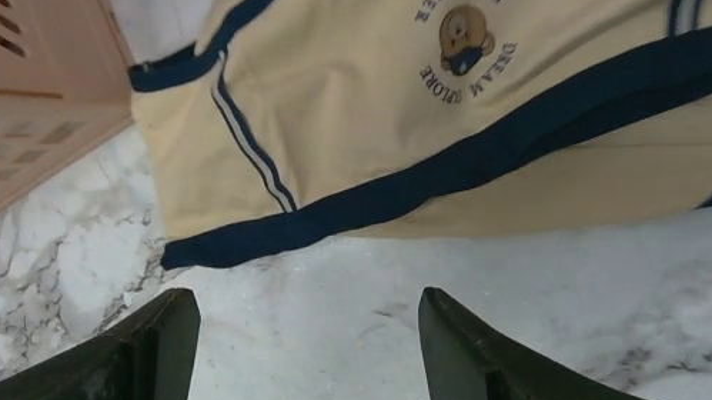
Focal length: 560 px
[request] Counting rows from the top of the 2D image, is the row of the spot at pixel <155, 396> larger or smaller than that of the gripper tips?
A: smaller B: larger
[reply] B: larger
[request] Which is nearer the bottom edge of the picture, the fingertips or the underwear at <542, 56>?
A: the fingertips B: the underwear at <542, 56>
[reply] A: the fingertips
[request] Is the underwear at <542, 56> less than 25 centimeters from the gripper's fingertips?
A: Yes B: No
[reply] A: Yes
